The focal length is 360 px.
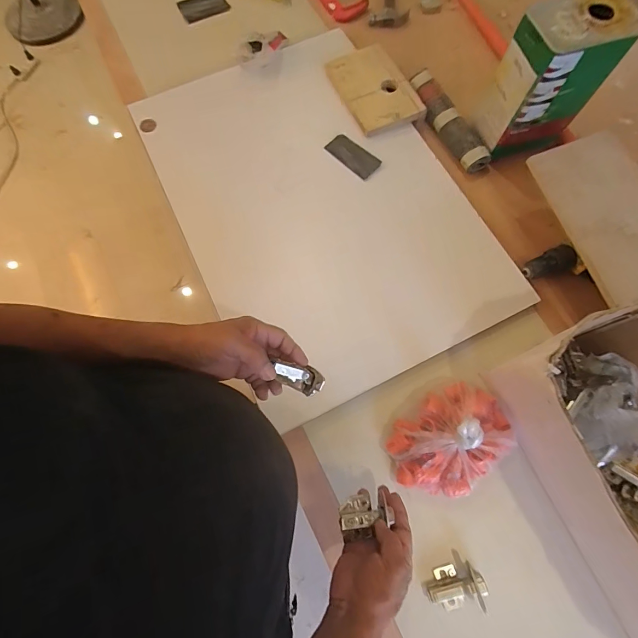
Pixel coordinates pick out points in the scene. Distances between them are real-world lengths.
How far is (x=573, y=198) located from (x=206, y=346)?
0.63 meters

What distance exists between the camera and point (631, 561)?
1.508 ft

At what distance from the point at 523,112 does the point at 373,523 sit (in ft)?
2.31

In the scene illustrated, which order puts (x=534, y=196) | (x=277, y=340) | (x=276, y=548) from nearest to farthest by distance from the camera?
1. (x=276, y=548)
2. (x=277, y=340)
3. (x=534, y=196)

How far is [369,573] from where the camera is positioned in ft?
1.27

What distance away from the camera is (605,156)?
0.58m

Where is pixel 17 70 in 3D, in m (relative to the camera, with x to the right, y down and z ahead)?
(-1.551, -1.281, 1.842)

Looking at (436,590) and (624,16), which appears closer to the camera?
(436,590)

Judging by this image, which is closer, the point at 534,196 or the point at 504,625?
the point at 504,625

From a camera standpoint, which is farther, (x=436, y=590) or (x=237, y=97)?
(x=237, y=97)

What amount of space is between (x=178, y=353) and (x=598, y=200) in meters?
0.69

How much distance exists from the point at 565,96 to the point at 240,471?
769mm

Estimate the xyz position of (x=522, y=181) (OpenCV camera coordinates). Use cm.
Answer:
(41.6, -28.1, 73.1)

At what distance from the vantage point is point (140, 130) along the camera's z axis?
738 millimetres

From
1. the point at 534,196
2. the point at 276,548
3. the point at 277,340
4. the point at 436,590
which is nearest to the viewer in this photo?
the point at 276,548

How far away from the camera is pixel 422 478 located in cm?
51.2

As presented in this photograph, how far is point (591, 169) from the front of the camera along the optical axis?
58.6 centimetres

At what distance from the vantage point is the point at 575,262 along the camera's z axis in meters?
0.63

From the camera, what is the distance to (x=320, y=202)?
2.433 ft

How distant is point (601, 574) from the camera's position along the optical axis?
503 millimetres

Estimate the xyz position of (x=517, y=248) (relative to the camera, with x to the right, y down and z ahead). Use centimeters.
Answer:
(41.0, -14.5, 73.8)

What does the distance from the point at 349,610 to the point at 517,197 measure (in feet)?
2.49

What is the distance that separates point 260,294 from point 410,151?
1.391 ft
